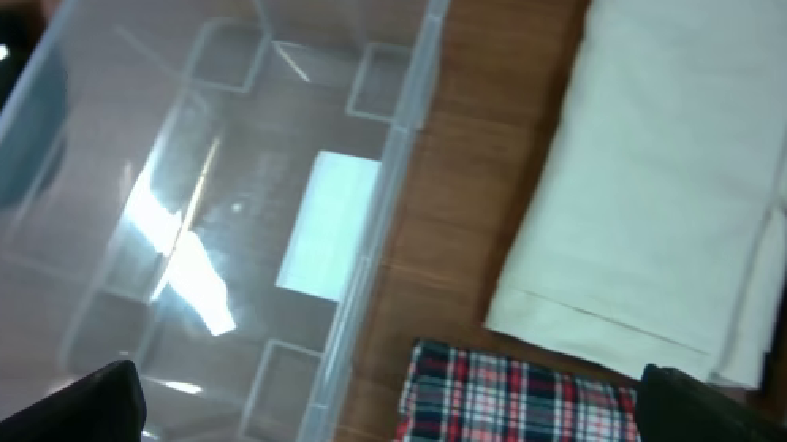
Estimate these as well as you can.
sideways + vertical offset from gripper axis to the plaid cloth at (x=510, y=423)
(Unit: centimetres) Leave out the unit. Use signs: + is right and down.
[7.0, 20.1]
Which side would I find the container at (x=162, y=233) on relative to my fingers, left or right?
left
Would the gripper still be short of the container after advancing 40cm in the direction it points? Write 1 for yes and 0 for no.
0
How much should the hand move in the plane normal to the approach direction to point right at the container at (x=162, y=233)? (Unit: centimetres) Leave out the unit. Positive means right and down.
[-21.0, 13.9]
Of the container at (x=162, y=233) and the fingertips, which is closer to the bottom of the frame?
the fingertips
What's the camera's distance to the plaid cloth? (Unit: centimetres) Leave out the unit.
33.4
